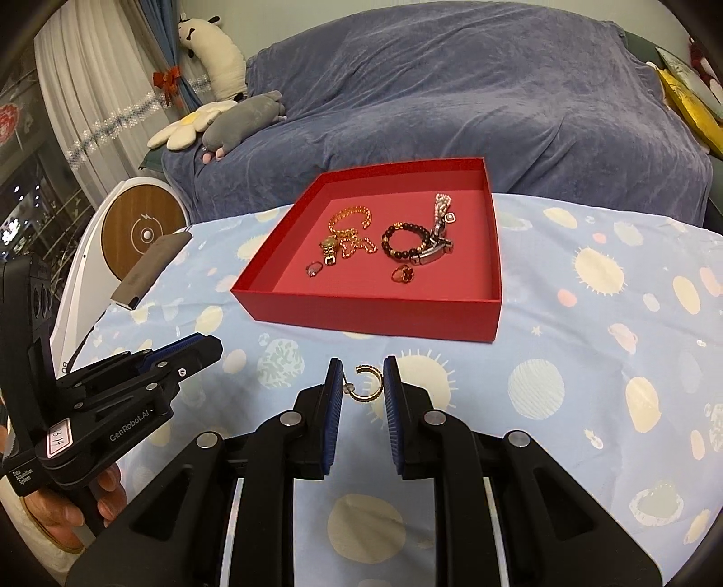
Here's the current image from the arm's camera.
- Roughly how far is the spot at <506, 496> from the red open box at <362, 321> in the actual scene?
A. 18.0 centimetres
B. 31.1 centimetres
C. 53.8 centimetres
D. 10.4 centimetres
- A. 18.0 centimetres
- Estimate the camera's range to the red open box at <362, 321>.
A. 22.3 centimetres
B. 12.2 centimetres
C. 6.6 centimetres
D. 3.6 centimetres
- A. 22.3 centimetres
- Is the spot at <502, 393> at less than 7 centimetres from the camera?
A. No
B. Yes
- A. No
